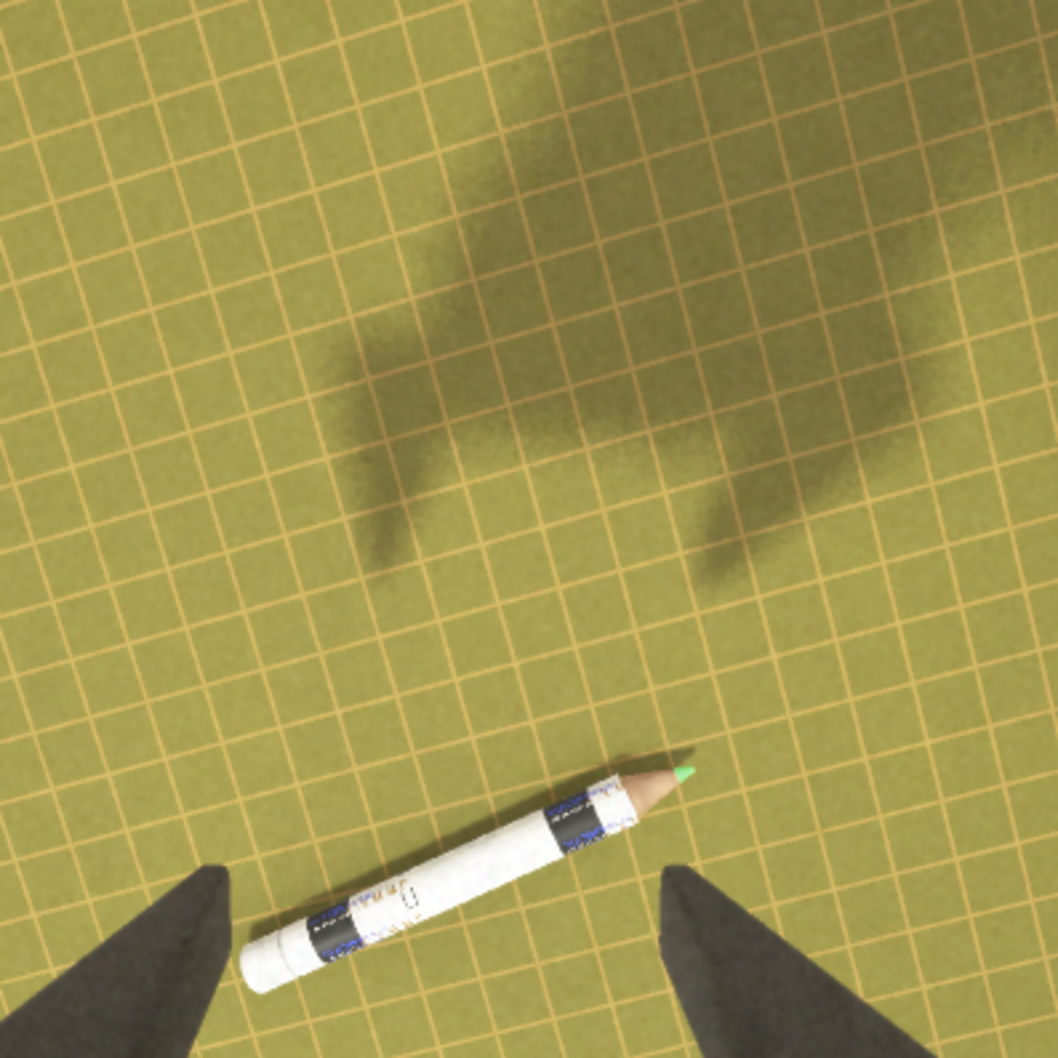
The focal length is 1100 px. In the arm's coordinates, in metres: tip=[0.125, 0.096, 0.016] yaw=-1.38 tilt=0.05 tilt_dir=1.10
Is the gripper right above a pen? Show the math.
Pen: at (454, 878)
Spot straight below the gripper: (459, 751)
Gap right in the image: about -0.001 m
Gap up in the image: about -0.024 m
Image right, in the arm's axes = (cos(yaw), sin(yaw)) = (cos(-1.38), sin(-1.38)) = (0.190, -0.982)
Image up, in the arm's axes = (-sin(yaw), cos(yaw)) = (0.982, 0.190)
Move = gap right * image right + gap up * image up = -0.001 * (0.190, -0.982) + (-0.024) * (0.982, 0.190) = (-0.024, -0.004) m
Goal = tip + move = (0.125, 0.096) + (-0.024, -0.004) = (0.101, 0.092) m
Length of the move = sqrt((-0.024)^2 + (-0.004)^2) = 0.024 m
Lined up (within 0.02 m)? 0.024 >= 0.02, so no
